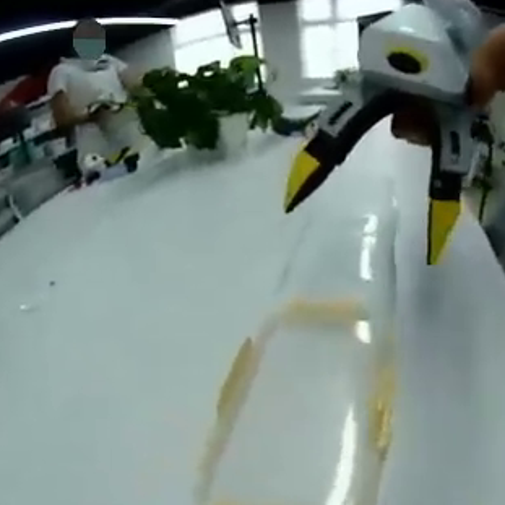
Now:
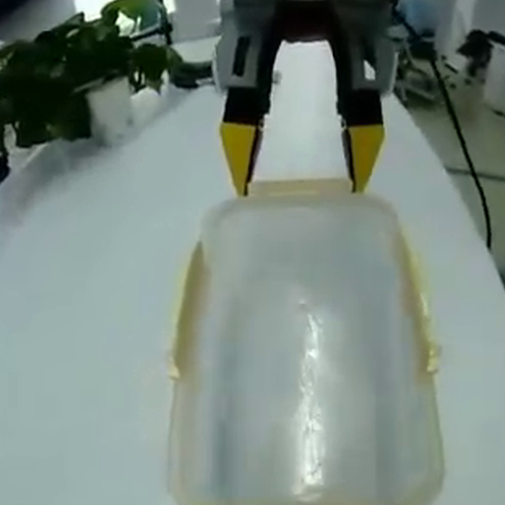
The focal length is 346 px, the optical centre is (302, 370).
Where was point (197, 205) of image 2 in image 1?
hidden
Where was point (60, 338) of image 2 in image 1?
[196, 227]
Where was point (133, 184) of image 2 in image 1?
[249, 176]
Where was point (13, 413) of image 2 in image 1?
[150, 255]
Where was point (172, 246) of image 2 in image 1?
[276, 198]
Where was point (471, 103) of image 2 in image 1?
out of view
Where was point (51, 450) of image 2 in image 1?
[177, 265]
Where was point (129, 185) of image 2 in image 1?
[245, 176]
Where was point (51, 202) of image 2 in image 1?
[183, 181]
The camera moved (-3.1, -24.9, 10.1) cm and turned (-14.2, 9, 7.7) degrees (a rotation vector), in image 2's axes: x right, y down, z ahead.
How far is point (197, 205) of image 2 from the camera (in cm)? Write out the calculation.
In image 1: hidden, so can't triangulate
Estimated depth ≈ 32.5 cm
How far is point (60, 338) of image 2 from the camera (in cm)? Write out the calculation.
In image 1: (196, 227)
Lens distortion: too large to triangulate
Estimated depth ≈ 25.5 cm
